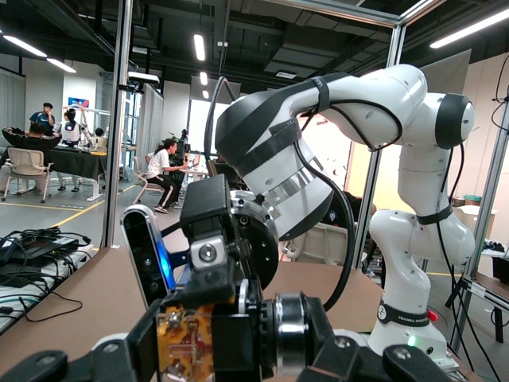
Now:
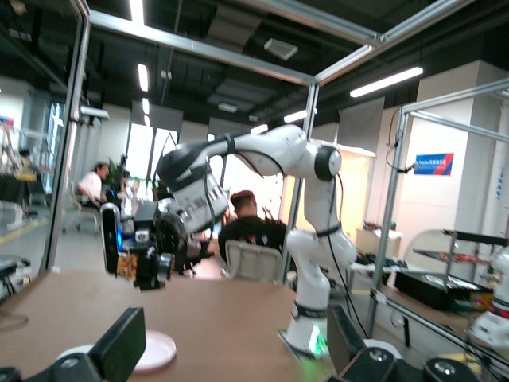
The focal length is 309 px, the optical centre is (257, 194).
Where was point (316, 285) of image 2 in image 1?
[413, 283]
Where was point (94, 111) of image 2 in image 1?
[142, 75]
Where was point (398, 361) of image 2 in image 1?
on the gripper
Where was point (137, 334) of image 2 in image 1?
on the gripper
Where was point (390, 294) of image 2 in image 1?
[489, 286]
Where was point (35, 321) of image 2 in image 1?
[89, 307]
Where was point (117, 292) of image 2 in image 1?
hidden
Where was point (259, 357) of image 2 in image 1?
hidden
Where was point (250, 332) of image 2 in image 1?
hidden
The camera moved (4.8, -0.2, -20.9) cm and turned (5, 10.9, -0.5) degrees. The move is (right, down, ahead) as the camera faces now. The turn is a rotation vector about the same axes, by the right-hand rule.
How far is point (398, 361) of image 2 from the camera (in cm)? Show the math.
Match in image 1: it moves with the camera, so can't triangulate
Depth by eye ≈ 10.1 cm
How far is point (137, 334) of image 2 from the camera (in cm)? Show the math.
Match in image 1: it moves with the camera, so can't triangulate
Depth by eye ≈ 14.2 cm
